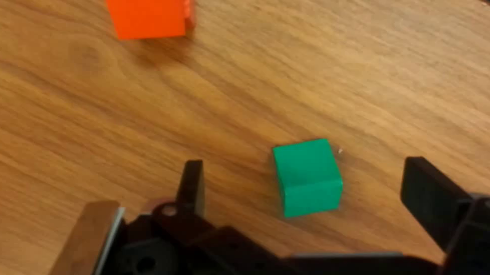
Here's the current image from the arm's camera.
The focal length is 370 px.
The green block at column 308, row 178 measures 3.1 cm across.
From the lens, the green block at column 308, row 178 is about 17.9 cm away.
